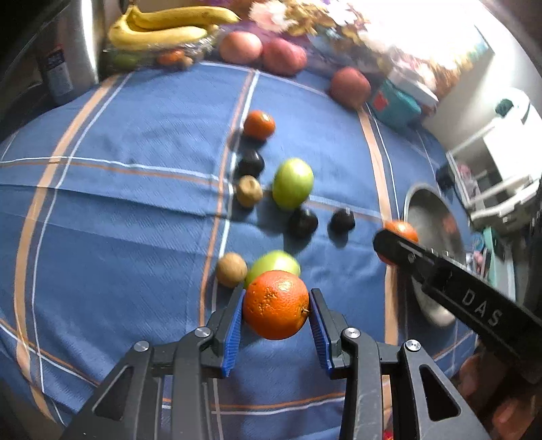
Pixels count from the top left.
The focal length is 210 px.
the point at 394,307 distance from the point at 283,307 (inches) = 7.8
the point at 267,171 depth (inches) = 8.3
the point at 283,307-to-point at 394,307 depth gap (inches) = 4.8
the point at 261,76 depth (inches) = 10.2
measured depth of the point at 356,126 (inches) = 11.5
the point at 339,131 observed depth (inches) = 10.7
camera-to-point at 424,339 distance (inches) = 8.8
